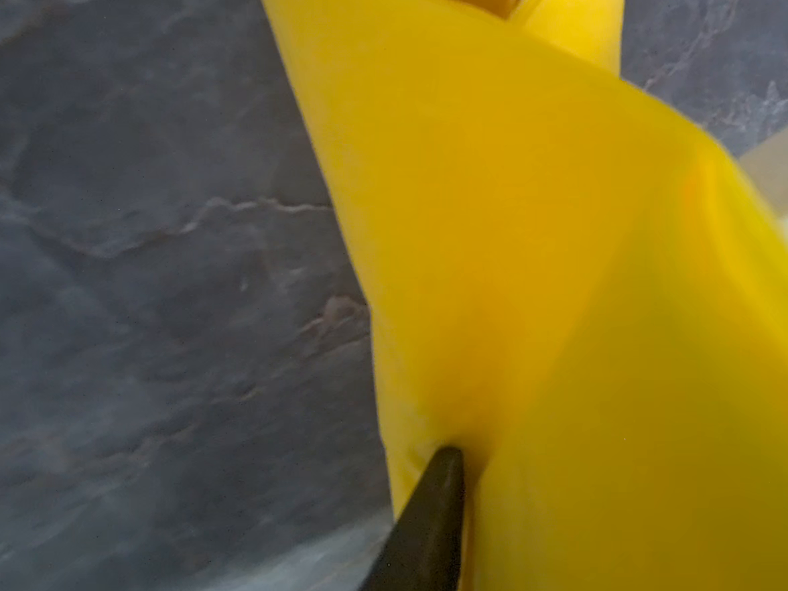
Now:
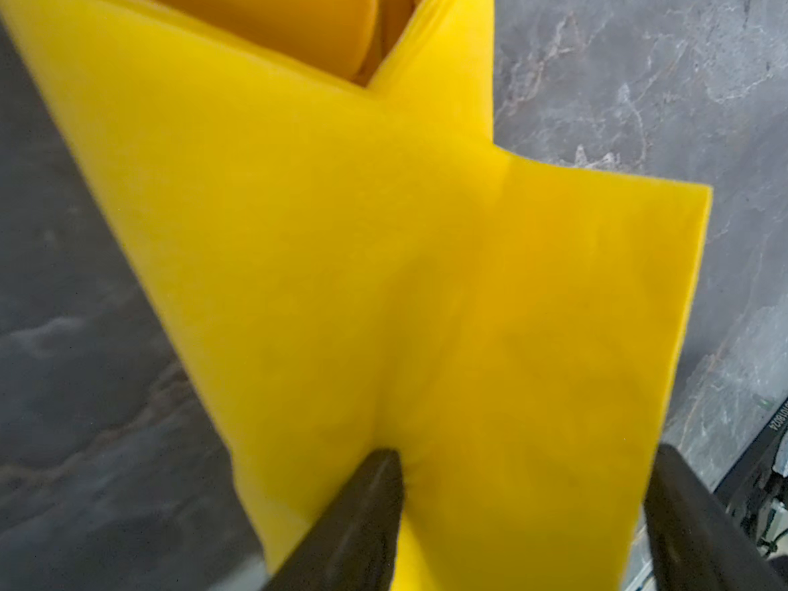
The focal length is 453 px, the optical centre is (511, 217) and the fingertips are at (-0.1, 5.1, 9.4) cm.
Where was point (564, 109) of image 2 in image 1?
[757, 42]
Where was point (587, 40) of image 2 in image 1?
out of view
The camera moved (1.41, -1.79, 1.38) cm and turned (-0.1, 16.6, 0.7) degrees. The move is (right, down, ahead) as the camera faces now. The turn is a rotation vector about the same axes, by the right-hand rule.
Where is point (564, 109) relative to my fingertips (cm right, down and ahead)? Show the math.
Match in image 1: (757, 42)
Lens distortion: small, but non-square pixels can throw off triangulation
Depth ≈ 12.3 cm
Right of the camera = (x - centre x) * depth / focal length = (564 - 511) * 12.3 / 453 = 1.4 cm
Down from the camera = (y - centre y) * depth / focal length = (109 - 217) * 12.3 / 453 = -2.9 cm
Offset = (right, down, depth) - fingertips = (1.4, -2.9, 12.3) - (-0.1, 5.1, 9.4) = (1.5, -8.0, 2.9) cm
Between the fingers? no
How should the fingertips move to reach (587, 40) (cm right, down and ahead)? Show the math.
Match in image 1: out of view, so can't triangulate
Depth ≈ 12.4 cm
Right of the camera ≈ 2.1 cm
Down from the camera ≈ -4.5 cm
Offset = (right, down, depth) - fingertips = (2.1, -4.5, 12.4) - (-0.1, 5.1, 9.4) = (2.2, -9.6, 3.0) cm
Between the fingers? no
